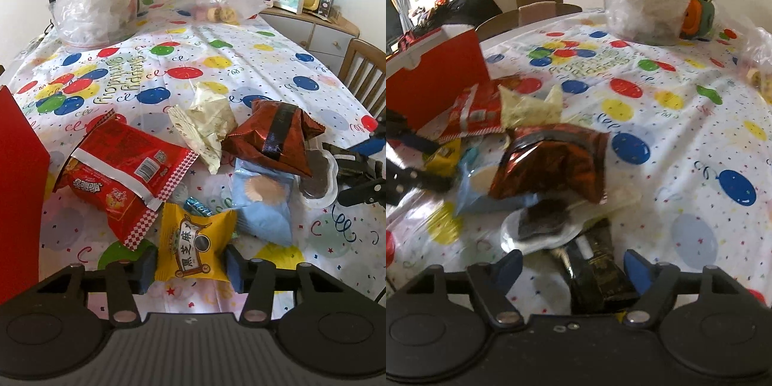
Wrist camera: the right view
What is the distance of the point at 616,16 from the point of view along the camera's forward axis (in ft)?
1.18

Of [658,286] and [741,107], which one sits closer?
[658,286]

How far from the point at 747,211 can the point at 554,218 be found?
0.18 metres

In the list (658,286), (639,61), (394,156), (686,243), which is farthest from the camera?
(639,61)

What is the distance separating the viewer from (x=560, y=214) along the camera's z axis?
0.16 m

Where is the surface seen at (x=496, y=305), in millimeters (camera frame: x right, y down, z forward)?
(-25, 35, 59)

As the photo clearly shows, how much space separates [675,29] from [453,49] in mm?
431

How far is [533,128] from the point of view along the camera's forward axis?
0.17 meters

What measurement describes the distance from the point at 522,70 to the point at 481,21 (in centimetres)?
163.3

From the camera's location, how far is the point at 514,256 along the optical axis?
0.365 ft

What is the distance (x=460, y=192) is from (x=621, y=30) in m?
0.45

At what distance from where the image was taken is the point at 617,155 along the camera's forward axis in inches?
8.18

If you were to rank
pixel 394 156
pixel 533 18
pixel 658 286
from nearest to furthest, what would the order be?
pixel 658 286
pixel 394 156
pixel 533 18

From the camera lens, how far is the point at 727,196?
7.05 inches

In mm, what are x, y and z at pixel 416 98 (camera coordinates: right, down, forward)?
(-226, -135, 229)

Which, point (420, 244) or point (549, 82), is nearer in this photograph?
point (420, 244)

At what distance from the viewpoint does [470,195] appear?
0.17 metres

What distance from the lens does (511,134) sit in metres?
0.19

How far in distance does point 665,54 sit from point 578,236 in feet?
1.29

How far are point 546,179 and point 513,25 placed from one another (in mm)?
822

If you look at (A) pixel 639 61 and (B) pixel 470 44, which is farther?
(A) pixel 639 61

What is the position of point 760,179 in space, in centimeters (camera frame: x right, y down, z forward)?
(20.5, -1.8, 18.8)

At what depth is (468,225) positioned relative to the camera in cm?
17.3
